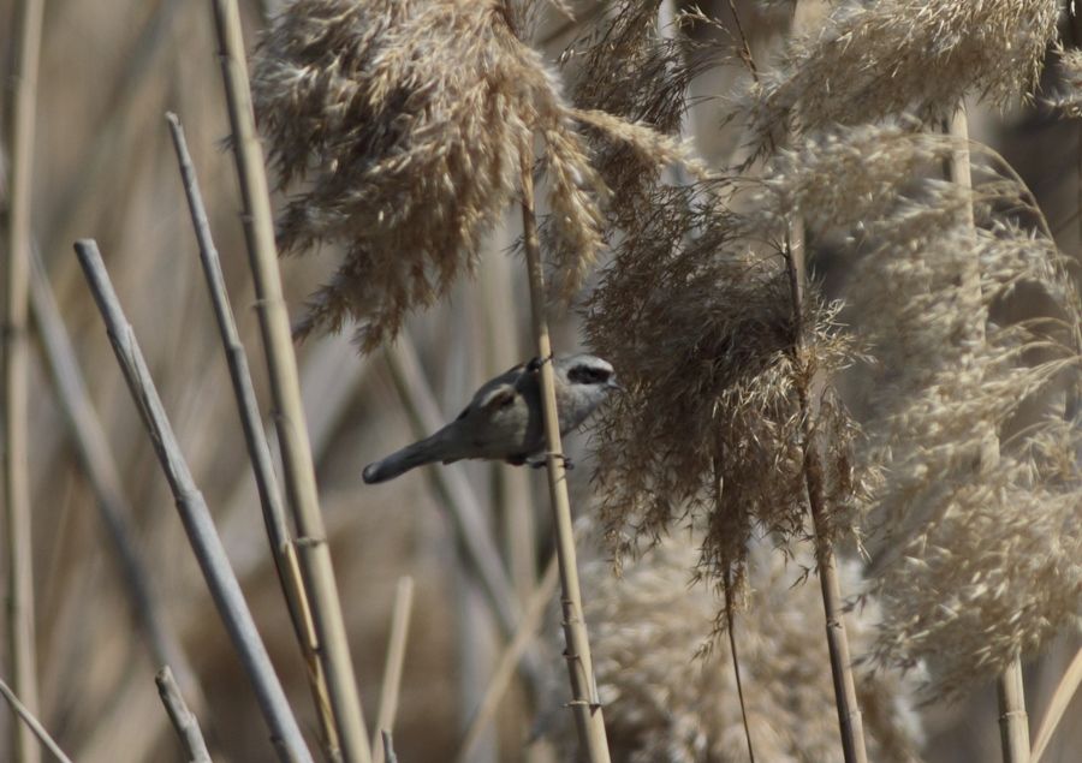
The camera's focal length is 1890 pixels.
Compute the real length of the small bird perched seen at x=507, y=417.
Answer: 11.6 cm.
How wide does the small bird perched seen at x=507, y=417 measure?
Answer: 3.8 cm.
